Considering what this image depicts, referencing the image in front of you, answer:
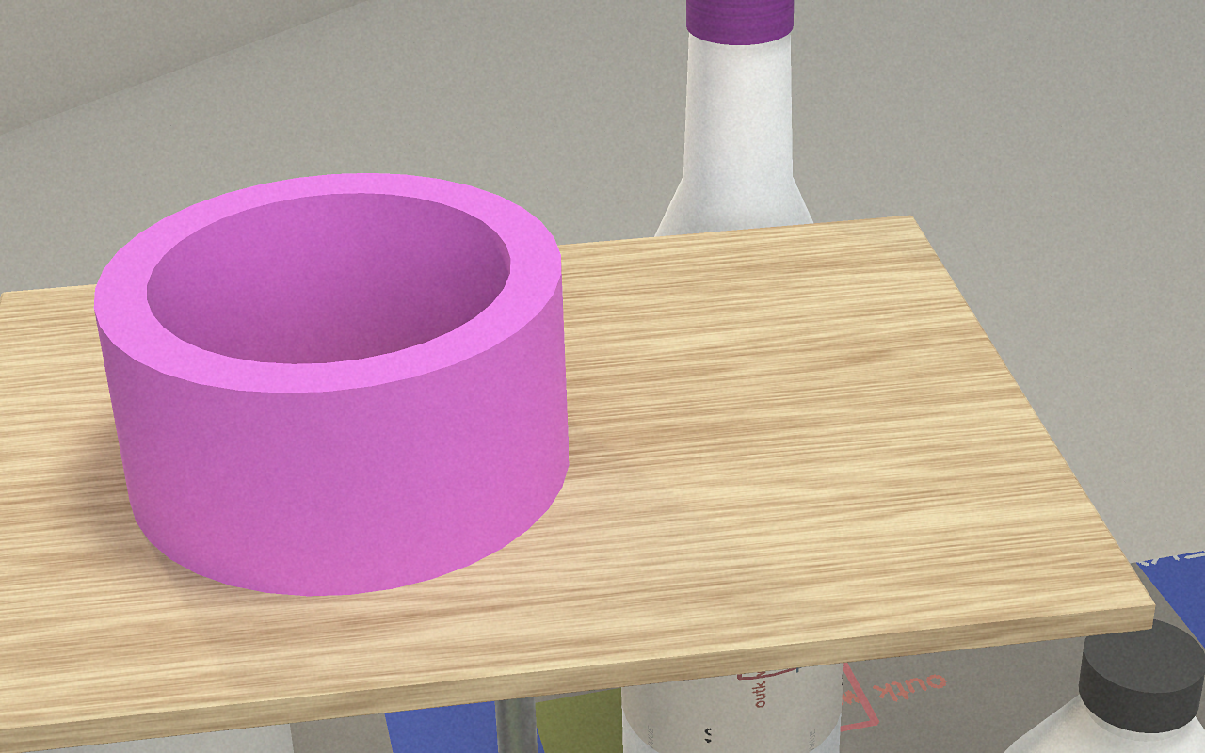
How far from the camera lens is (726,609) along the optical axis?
38.0cm

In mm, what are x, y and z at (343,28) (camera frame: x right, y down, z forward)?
(-536, -719, 3975)

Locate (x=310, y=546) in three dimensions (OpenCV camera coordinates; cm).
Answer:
(-5.8, 3.4, 38.1)

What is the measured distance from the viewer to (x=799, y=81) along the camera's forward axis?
367.3cm

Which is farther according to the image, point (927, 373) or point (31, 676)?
point (927, 373)

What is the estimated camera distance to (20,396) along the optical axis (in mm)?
456

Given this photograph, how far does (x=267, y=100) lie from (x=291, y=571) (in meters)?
3.372

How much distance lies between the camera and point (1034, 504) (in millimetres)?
408

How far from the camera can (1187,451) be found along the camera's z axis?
2553 mm

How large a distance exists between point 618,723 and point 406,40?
331.9 centimetres

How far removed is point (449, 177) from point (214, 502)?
117.77 inches

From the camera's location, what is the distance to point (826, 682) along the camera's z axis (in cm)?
63.1

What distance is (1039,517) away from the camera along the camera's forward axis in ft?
1.325

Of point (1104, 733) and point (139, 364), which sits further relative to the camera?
point (1104, 733)

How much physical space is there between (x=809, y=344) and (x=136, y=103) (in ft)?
11.053

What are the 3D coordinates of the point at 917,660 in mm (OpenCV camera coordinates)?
(121, 109, 741)

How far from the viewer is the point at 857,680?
2.399 feet

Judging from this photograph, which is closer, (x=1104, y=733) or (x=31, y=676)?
(x=31, y=676)

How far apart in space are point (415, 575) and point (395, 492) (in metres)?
0.021

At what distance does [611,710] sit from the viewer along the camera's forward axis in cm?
72.0

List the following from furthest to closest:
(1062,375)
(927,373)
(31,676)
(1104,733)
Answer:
(1062,375)
(1104,733)
(927,373)
(31,676)

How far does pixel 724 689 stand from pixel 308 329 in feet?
0.737

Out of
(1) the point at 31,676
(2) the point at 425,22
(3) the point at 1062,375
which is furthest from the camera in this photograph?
(2) the point at 425,22
